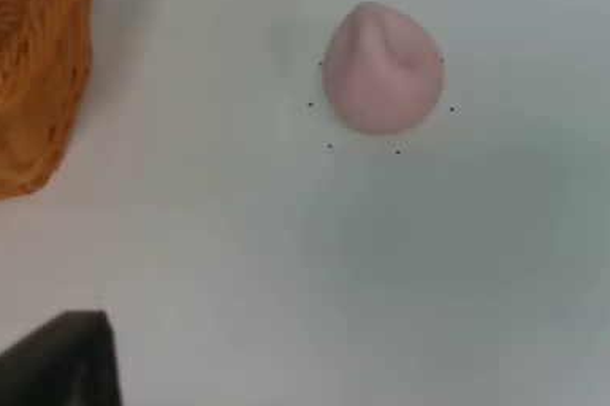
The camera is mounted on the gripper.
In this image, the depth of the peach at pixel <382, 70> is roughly 18.8 in.
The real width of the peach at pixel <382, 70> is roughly 2.5 in.
